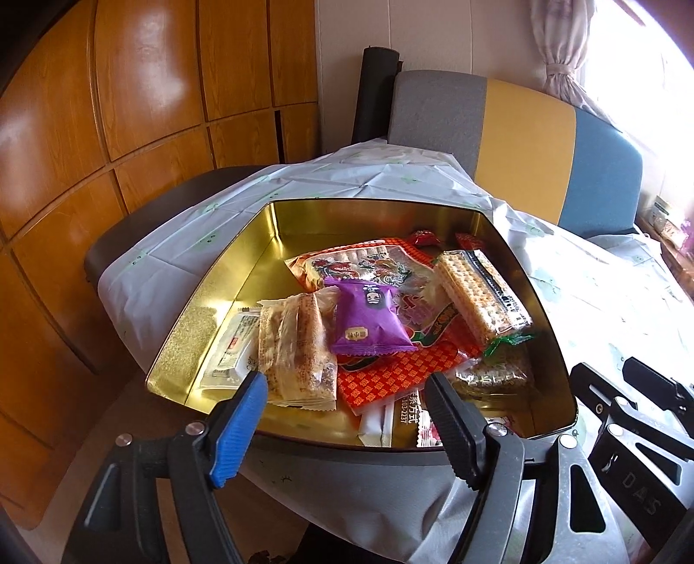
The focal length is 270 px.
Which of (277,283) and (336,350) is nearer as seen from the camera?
(336,350)

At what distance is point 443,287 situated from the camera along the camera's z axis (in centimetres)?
21.2

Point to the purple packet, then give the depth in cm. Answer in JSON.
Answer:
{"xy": [367, 319], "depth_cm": 16.9}

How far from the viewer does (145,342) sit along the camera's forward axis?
0.749ft

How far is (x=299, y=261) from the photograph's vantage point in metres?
0.28

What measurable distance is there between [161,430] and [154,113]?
998mm

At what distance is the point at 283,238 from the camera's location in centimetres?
34.0

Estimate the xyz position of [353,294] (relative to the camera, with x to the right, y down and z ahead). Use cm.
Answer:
(0.6, -0.6, 17.8)

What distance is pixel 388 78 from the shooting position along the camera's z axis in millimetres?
822

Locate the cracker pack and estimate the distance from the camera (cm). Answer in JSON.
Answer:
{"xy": [482, 293], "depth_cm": 18.2}

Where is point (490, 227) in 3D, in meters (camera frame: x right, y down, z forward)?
(0.166, -0.085, 0.262)

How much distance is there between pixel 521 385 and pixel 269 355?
178mm

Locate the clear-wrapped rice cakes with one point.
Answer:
(297, 347)

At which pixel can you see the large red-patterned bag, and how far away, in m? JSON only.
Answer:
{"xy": [369, 264], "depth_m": 0.258}

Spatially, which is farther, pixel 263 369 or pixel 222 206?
pixel 222 206

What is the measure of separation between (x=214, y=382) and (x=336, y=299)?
110 millimetres

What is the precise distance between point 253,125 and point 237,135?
98mm

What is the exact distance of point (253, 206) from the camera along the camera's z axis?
1.434ft

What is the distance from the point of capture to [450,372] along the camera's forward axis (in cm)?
16.0

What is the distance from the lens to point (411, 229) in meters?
0.32

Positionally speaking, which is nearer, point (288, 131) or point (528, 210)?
point (528, 210)
